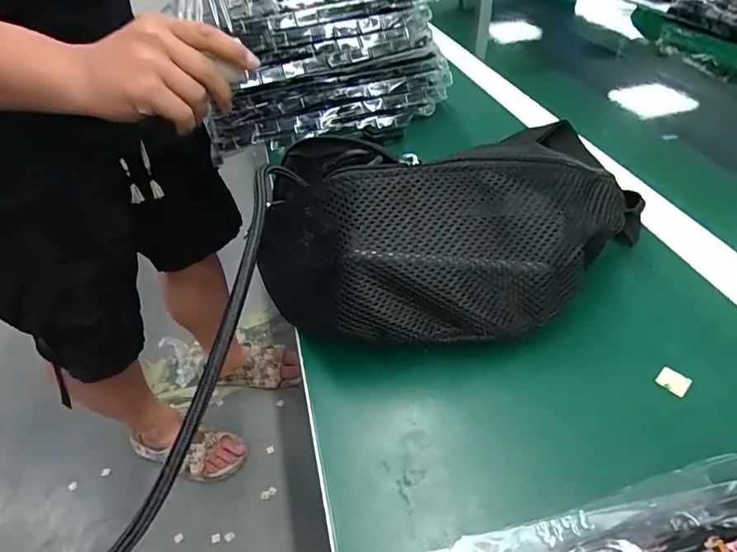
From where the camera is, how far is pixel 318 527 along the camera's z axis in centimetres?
90.1

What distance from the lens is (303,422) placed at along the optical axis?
41.83 inches

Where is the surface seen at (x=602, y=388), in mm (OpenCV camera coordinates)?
(143, 69, 289)

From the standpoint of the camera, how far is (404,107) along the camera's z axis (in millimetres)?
566

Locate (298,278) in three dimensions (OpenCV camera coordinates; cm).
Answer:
(-4.7, 0.2, 31.5)

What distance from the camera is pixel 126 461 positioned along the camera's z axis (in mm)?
1026

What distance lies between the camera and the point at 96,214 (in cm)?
66.8

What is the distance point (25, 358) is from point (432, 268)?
136.0 centimetres

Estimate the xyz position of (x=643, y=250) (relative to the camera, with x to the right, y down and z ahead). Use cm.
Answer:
(21.8, -2.0, 37.4)

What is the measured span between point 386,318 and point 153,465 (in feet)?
3.13

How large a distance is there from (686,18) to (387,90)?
619 mm

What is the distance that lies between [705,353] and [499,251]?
0.505 feet

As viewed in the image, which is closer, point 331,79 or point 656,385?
point 656,385

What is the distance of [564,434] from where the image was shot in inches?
10.81

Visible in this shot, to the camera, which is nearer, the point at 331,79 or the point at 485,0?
the point at 331,79

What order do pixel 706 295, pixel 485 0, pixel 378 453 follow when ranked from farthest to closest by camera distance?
pixel 485 0 → pixel 706 295 → pixel 378 453

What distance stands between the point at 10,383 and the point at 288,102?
3.953 feet

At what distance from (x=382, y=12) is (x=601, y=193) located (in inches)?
12.41

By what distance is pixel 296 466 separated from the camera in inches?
39.22

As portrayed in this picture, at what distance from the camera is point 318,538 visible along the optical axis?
2.922ft

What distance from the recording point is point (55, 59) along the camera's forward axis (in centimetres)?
37.3

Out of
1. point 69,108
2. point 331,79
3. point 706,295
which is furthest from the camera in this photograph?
point 331,79

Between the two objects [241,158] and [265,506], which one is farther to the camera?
[265,506]
